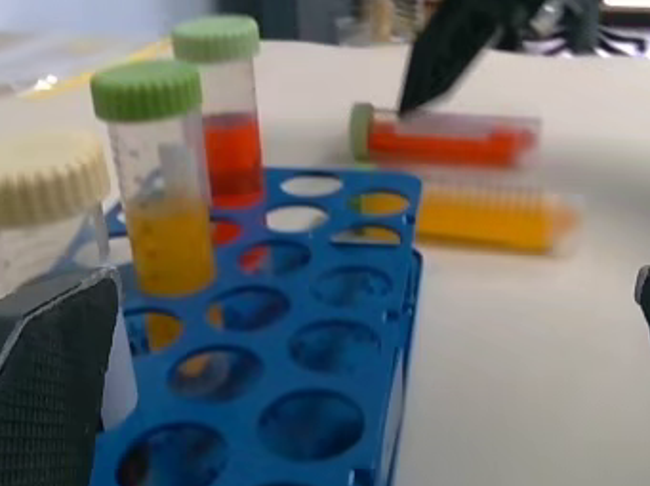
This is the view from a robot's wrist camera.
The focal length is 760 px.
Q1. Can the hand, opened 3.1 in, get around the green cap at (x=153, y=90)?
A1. Yes

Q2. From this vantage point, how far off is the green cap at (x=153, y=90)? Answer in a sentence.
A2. The z-distance from the camera to the green cap at (x=153, y=90) is 21.9 cm.

